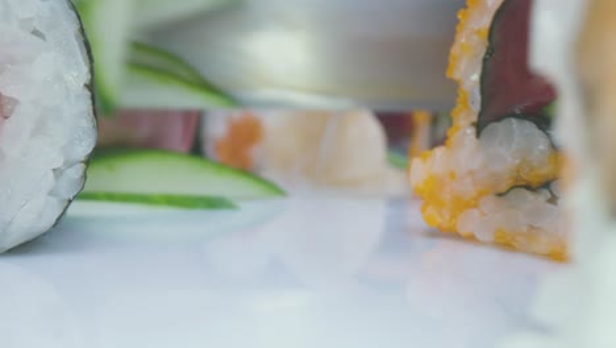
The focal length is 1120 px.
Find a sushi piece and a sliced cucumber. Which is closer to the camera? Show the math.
Sushi piece: at (308, 149), depth: about 26.4 cm
Sliced cucumber: at (174, 177), depth: about 22.2 cm
Compare the depths: 22.2 < 26.4
Closer: sliced cucumber
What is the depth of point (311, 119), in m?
0.256
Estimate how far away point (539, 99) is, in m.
0.170
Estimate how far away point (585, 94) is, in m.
0.125
